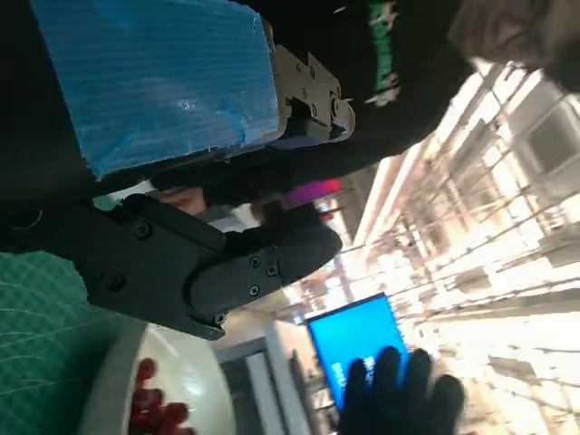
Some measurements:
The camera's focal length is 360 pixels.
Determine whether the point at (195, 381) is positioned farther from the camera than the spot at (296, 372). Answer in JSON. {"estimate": false}
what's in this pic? A tilted wrist-camera view shows black gripper parts, one with blue tape on it, in front of a blurry, brightly lit indoor space with a blue screen.
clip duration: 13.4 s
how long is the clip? The clip is 13.4 s long.
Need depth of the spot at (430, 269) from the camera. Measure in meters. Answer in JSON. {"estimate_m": 5.46}
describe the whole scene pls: Black gripper jaws with visible screws fill the left side, and the upper one has blue tape on it. Below them are a green surface with a grid pattern and a white container with small red items. The background is tilted and blurry, with bright lights, a lit blue screen and a dark hand-like shape at the bottom.
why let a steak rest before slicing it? Resting helps the meat hold on to its juices when you cut it.
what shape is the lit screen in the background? Rectangular, seen tilted
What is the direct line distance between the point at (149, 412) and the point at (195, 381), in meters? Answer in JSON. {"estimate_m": 0.14}
